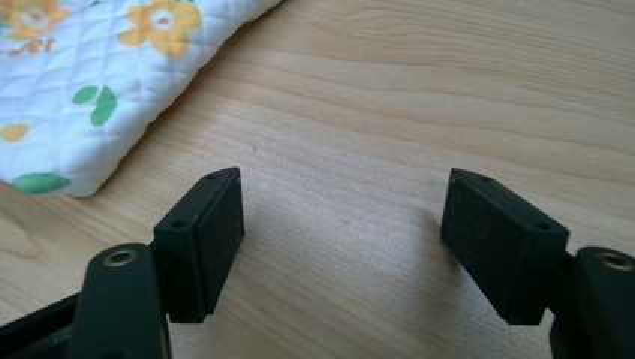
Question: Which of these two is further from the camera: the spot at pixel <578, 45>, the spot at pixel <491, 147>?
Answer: the spot at pixel <578, 45>

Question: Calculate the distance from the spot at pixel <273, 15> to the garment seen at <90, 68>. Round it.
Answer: approx. 3in

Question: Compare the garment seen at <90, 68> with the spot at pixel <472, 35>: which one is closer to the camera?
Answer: the garment seen at <90, 68>

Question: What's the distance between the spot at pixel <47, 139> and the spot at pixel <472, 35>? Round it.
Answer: approx. 7in

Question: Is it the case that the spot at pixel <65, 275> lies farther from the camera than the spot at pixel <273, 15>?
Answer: no

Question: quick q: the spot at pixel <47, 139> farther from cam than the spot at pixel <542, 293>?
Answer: yes

